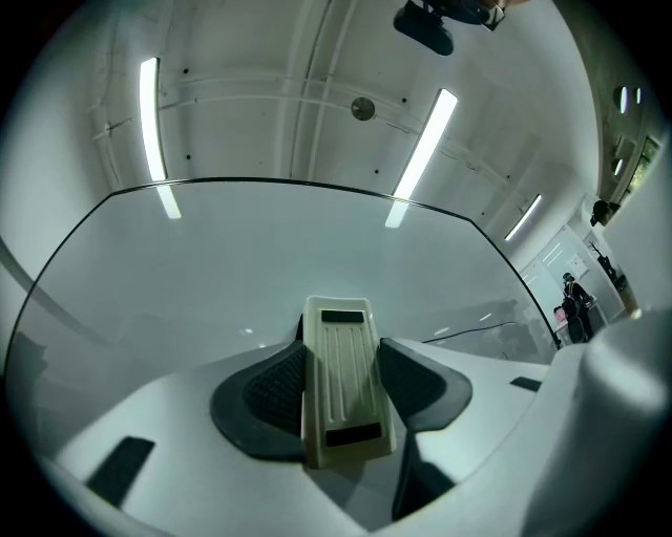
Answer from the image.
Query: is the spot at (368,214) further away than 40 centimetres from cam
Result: Nope.
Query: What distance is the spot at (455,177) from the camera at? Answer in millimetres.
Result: 2121
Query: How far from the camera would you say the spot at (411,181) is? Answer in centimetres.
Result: 144.1
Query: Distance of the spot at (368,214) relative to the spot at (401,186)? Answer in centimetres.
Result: 149.2
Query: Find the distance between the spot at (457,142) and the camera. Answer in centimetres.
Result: 160.4
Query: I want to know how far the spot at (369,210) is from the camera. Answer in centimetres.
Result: 32.9
